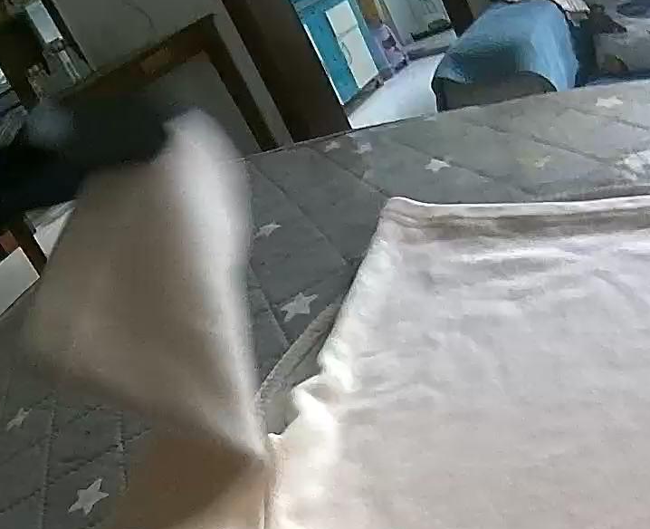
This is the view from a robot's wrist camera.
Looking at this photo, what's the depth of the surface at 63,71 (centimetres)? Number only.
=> 251.1
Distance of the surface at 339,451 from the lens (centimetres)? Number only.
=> 28.4
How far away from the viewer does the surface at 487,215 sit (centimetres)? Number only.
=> 39.8
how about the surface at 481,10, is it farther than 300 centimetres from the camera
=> no
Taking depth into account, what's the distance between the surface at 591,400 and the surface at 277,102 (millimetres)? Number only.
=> 2462
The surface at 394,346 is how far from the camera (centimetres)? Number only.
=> 33.4
